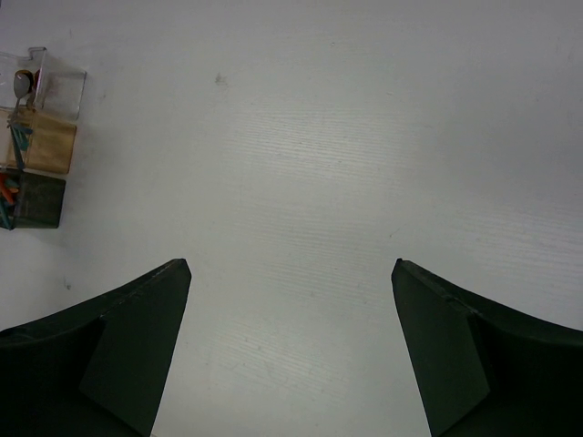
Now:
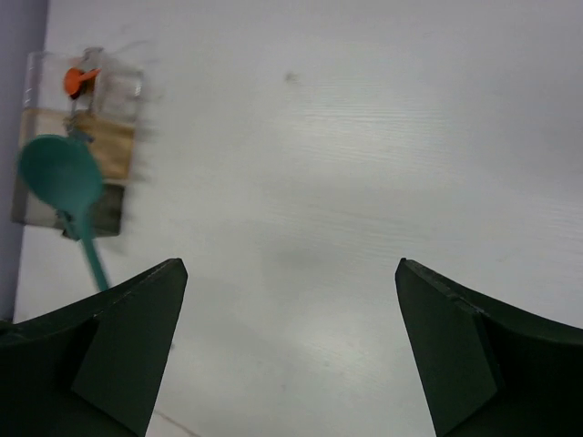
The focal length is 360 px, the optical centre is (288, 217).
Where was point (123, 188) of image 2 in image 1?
[64, 182]
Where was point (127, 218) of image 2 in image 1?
[68, 211]
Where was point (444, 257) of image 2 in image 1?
[347, 235]
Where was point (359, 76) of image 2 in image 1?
[277, 79]
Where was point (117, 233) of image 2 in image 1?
[57, 226]
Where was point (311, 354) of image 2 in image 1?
[235, 331]
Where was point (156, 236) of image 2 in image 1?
[95, 228]
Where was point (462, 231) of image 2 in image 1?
[361, 212]
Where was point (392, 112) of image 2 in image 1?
[304, 110]
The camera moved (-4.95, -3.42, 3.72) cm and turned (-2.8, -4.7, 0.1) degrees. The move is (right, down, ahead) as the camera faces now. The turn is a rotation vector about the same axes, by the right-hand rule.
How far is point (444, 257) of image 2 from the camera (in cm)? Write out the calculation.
Same point in image 1: (347, 235)
Lens distortion: small
With the camera's turn undone = (347, 235) rotated by (2.8, 4.7, -0.1) degrees = (378, 217)
Shift in x = 378 − 444 = -66 px
Pixels from centre = 378 − 288 = 90 px
Depth = (focal length × move right − pixels from centre × move ahead) ÷ shift = (360 × (-4.95) − 90 × 3.72) ÷ (-66) = (-1782 − 334.8) ÷ (-66) = -2116.8 ÷ (-66) = 32.1 cm
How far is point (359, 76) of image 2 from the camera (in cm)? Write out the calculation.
Same point in image 1: (277, 79)
Lens distortion: small
With the camera's turn undone = (277, 79) rotated by (2.8, 4.7, -0.1) degrees = (306, 58)
Shift in x = 306 − 359 = -53 px
Pixels from centre = 306 − 288 = 18 px
Depth = (focal length × move right − pixels from centre × move ahead) ÷ shift = (360 × (-4.95) − 18 × 3.72) ÷ (-53) = (-1782 − 66.96) ÷ (-53) = -1848.96 ÷ (-53) = 34.9 cm
